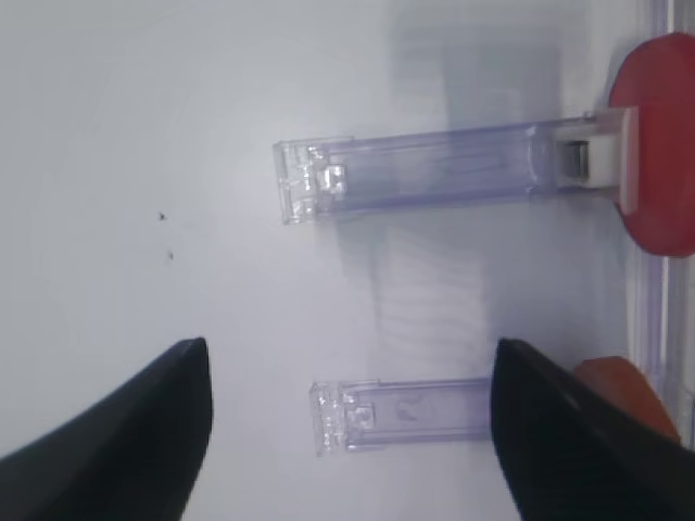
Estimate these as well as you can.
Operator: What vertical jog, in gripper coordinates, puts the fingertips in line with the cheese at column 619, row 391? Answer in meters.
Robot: Down by 0.059 m.
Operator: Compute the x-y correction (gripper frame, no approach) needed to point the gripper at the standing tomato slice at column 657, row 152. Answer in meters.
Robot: Right by 0.106 m / up by 0.029 m.
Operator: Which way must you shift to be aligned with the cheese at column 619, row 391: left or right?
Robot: Right.
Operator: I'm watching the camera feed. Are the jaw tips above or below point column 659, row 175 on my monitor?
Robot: Below.
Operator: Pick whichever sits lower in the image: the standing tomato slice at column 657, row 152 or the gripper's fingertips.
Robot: The gripper's fingertips.
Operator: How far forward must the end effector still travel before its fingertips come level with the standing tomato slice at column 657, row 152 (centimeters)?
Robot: 7.9 cm.
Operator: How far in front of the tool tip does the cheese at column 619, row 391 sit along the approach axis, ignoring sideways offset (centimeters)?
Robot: 6.4 cm.
